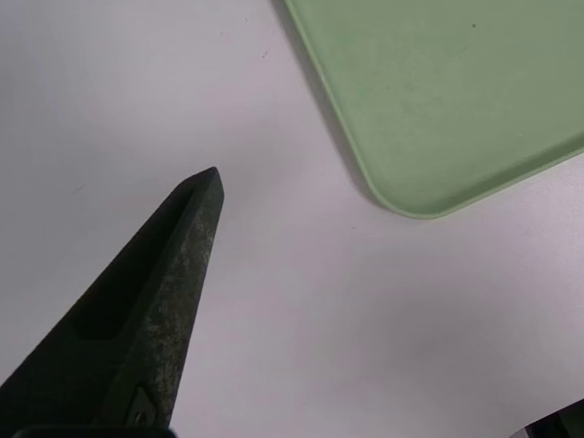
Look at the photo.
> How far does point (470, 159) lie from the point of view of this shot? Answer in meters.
That's 0.267 m.
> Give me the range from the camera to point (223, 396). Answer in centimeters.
Close to 30.0 cm.
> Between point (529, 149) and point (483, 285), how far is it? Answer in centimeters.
Close to 8.2 cm.
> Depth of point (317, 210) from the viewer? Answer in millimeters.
I'd estimate 281 mm.
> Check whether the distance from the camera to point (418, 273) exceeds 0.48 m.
no
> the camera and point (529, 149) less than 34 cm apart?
yes
